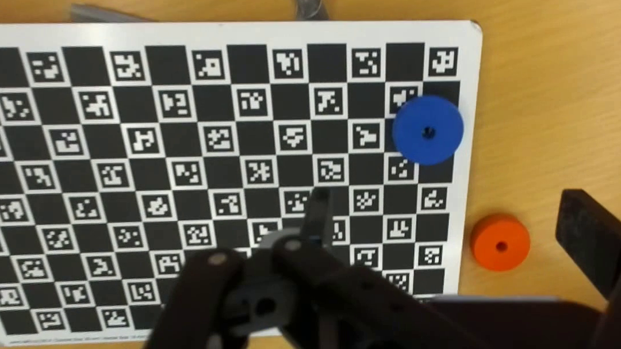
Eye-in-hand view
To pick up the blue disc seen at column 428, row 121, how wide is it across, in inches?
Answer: roughly 1.5 inches
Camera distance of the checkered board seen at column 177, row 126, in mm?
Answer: Depth: 225 millimetres.
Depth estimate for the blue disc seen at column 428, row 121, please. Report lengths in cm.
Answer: It's roughly 22.1 centimetres from the lens.
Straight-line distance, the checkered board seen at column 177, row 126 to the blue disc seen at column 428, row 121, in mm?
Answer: It's about 133 millimetres.
